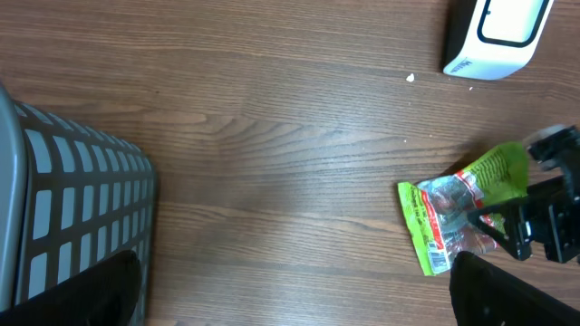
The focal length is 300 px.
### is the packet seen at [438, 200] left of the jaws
No

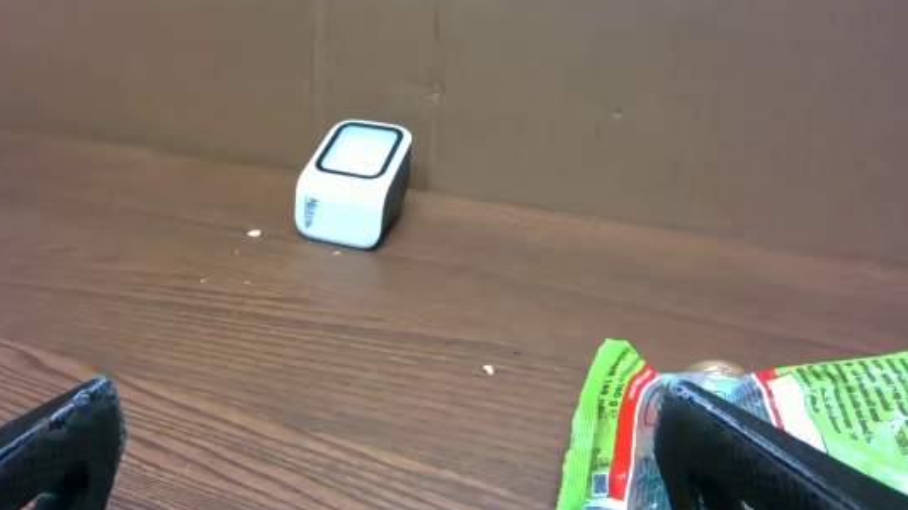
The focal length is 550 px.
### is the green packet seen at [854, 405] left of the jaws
No

